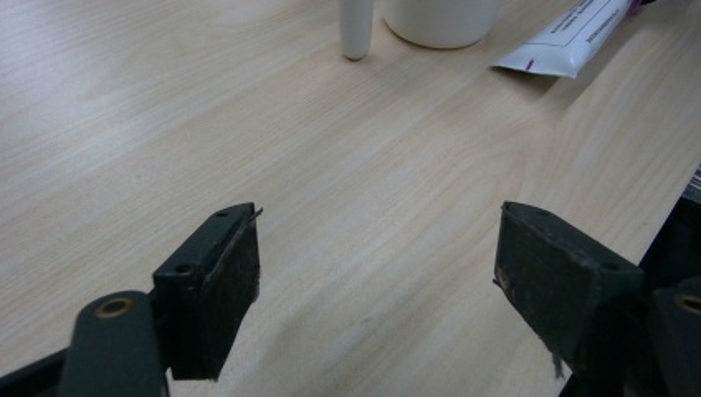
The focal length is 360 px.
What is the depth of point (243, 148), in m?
0.17
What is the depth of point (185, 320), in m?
0.07
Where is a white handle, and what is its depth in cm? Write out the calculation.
Location: (356, 45)
Opposite edges: (341, 29), (371, 29)
Size in the image = 371 - 341 = 30 px
True size ≈ 1.6 cm
Depth = focal length × true size / size in the image = 360 × 1.6 / 30 = 19.2 cm
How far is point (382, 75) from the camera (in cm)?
20.5
